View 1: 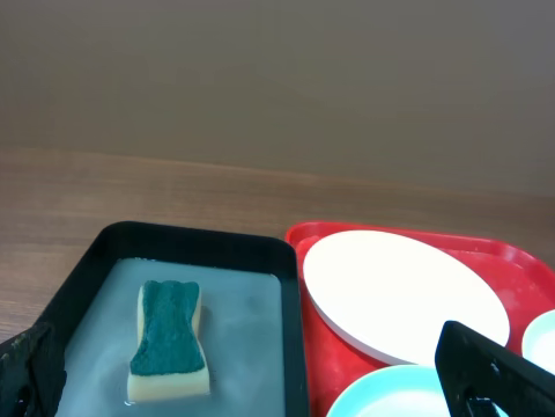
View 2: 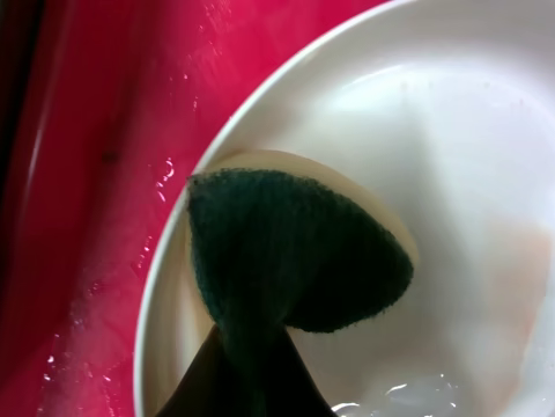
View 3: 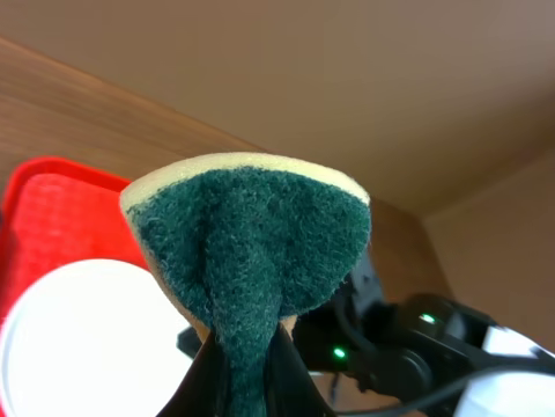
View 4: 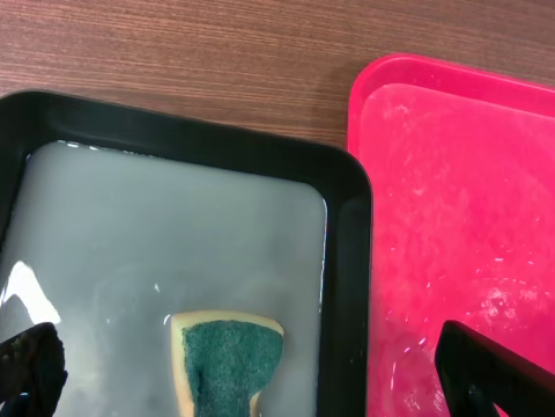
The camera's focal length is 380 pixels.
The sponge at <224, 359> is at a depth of 16.5 centimeters.
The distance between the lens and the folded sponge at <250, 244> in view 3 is 7.6 centimeters.
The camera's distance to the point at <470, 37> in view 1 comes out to 54.1 centimeters.
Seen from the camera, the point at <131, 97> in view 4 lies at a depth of 21.6 centimeters.
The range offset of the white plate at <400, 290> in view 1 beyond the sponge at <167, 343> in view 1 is 13.0 centimeters.
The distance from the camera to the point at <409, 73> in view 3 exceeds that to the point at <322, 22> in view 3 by 10.4 centimeters.
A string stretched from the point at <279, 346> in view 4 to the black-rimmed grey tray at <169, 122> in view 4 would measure 11.8 centimeters.
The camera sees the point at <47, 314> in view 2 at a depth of 9.1 centimeters.
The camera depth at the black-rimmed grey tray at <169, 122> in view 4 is 17.6 centimeters.
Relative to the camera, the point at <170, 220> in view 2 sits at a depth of 9.3 centimeters.
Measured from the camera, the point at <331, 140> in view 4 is 24.5 centimeters away.
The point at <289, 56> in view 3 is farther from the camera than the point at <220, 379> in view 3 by 50.6 centimeters.
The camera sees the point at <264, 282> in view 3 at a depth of 7.8 centimeters.
